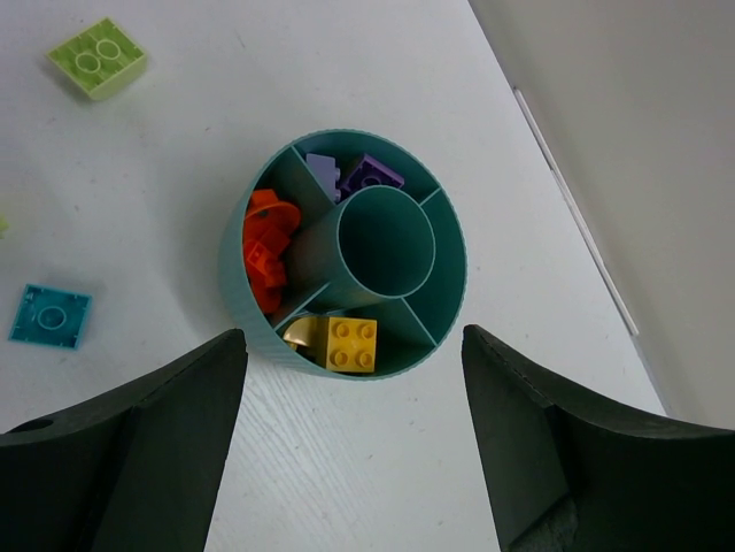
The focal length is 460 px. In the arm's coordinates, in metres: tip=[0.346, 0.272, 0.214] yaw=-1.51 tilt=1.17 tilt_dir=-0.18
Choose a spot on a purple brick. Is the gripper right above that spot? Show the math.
Purple brick: pixel (369, 173)
Where the gripper would land: (227, 365)
Offset right in the picture: about 0.064 m
Offset up in the picture: about 0.120 m
Picture right, in the arm's axes = (cos(yaw), sin(yaw)) = (cos(-1.51), sin(-1.51)) = (0.061, -0.998)
Picture up, in the arm's axes = (-sin(yaw), cos(yaw)) = (0.998, 0.061)
Move = offset right * picture right + offset up * picture up = 0.064 * (0.061, -0.998) + 0.120 * (0.998, 0.061) = (0.124, -0.057) m
Target = tip + move = (0.346, 0.272) + (0.124, -0.057) = (0.470, 0.215) m
Length of the move = sqrt(0.124^2 + (-0.057)^2) = 0.136 m
Lined up (within 0.02 m)? 0.136 >= 0.02, so no
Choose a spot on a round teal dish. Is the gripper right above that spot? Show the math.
Round teal dish: pixel (415, 319)
Where the gripper would land: (227, 365)
Offset right in the picture: about 0.089 m
Offset up in the picture: about 0.025 m
Picture right, in the arm's axes = (cos(yaw), sin(yaw)) = (cos(-1.51), sin(-1.51)) = (0.061, -0.998)
Picture up, in the arm's axes = (-sin(yaw), cos(yaw)) = (0.998, 0.061)
Move = offset right * picture right + offset up * picture up = 0.089 * (0.061, -0.998) + 0.025 * (0.998, 0.061) = (0.030, -0.087) m
Target = tip + move = (0.346, 0.272) + (0.030, -0.087) = (0.376, 0.185) m
Length of the move = sqrt(0.030^2 + (-0.087)^2) = 0.092 m
Lined up (within 0.02 m)? 0.092 >= 0.02, so no
